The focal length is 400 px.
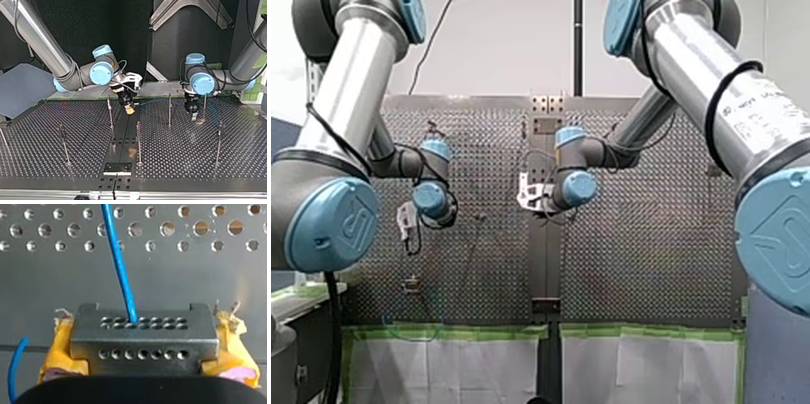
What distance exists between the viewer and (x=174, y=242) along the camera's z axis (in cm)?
24.7

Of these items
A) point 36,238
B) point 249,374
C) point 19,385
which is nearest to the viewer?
point 249,374

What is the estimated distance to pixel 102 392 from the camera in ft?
0.277

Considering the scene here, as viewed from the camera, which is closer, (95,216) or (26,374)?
(95,216)

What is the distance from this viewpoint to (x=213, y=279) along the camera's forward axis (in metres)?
0.245

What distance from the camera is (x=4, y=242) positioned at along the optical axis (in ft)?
0.899

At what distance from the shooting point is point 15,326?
28.2 centimetres

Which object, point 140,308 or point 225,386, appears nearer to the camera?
point 225,386

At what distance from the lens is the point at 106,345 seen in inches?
4.67

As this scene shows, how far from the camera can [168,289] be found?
0.253m

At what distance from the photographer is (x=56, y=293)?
0.271 meters

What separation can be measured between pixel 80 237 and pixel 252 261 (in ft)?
0.354

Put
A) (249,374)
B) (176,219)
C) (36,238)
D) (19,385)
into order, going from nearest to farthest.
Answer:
1. (249,374)
2. (176,219)
3. (36,238)
4. (19,385)

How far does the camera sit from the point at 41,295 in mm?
274

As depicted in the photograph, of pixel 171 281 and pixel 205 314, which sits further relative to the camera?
pixel 171 281

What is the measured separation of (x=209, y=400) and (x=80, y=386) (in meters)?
0.027

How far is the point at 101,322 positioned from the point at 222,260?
0.136m

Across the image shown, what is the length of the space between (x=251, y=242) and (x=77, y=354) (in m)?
0.155

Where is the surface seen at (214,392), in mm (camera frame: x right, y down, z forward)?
(17, 19, 84)

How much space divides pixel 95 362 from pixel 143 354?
1.4 cm

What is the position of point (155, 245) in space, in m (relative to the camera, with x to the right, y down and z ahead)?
(0.013, -0.037, 0.251)

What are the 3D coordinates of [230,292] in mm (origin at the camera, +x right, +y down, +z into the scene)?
(59, -7, 244)
